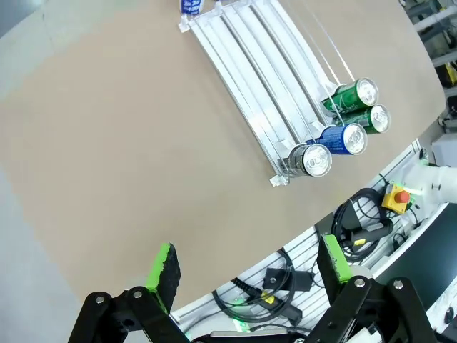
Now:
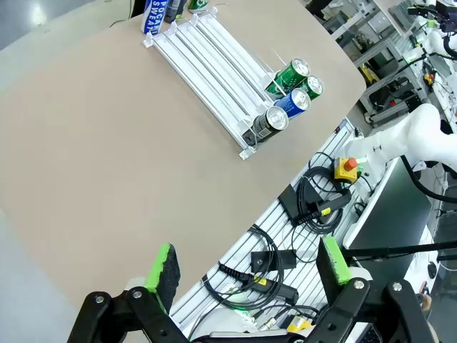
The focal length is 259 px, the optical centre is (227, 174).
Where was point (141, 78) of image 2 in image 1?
[169, 74]
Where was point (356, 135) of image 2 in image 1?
[420, 157]
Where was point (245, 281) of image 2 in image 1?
[252, 296]
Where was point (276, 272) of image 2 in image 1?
[287, 292]
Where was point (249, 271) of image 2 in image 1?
[259, 286]
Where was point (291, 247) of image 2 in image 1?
[311, 270]
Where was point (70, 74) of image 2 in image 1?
[90, 63]
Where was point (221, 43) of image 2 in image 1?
[277, 33]
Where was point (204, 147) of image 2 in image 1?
[230, 167]
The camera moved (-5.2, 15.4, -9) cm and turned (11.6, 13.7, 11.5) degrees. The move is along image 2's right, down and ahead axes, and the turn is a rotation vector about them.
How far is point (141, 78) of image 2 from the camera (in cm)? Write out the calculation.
Same point in image 1: (169, 74)
Lens distortion: too large to triangulate
Depth by eye ≈ 53.8 cm
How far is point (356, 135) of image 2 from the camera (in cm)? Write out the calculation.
Same point in image 1: (420, 157)
Lens distortion: too large to triangulate
Depth by eye ≈ 99.6 cm
